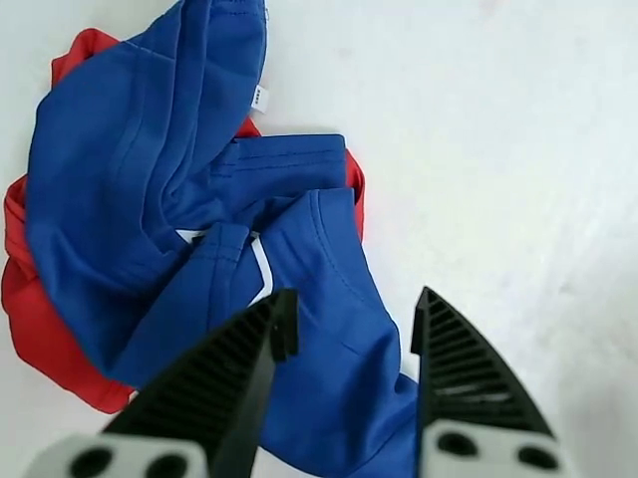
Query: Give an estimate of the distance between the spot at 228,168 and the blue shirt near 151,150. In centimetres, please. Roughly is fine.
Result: About 4 centimetres.
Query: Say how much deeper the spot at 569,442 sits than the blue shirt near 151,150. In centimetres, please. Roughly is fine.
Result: About 4 centimetres.
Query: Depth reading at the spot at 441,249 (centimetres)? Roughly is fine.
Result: About 24 centimetres.
